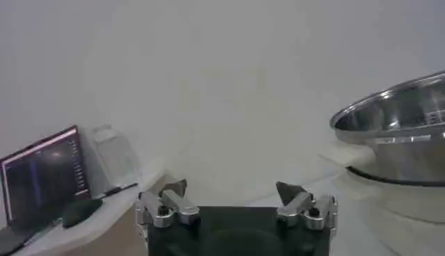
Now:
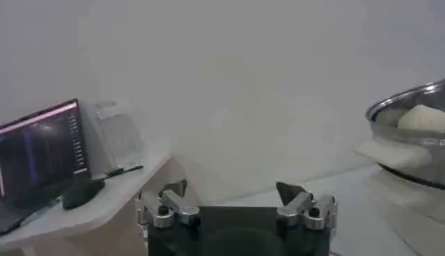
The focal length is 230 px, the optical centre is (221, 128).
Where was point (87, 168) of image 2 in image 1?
[87, 189]
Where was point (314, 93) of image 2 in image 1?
[293, 104]
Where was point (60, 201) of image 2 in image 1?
[61, 221]
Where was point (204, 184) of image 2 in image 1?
[199, 197]
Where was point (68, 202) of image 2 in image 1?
[67, 220]
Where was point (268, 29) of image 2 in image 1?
[245, 49]
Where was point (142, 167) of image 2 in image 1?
[138, 184]
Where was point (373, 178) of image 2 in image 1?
[339, 178]
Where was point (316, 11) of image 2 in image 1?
[287, 30]
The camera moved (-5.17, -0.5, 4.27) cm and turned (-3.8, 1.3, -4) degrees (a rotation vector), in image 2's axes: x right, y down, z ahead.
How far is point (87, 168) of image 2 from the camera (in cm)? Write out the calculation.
In image 1: (87, 189)
Lens distortion: small
With the camera's turn undone = (87, 189) rotated by (3.8, -1.3, 4) degrees = (78, 164)
Disparity in x = 78 - 87 = -9 px, too small to triangulate
Depth by eye ≈ 71.2 cm
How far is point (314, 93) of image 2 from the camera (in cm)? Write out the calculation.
In image 1: (293, 104)
Lens distortion: small
With the camera's turn undone = (293, 104) rotated by (3.8, -1.3, 4) degrees = (290, 94)
Disparity in x = 290 - 314 = -24 px
Pixels from centre = 290 - 221 = 69 px
Depth = (focal length × move right - pixels from centre × move ahead) / disparity = (230 × (-5.17) - 69 × 4.27) / (-24) = (-1189.1 - 294.63) / (-24) = -1483.73 / (-24) = 61.8 cm
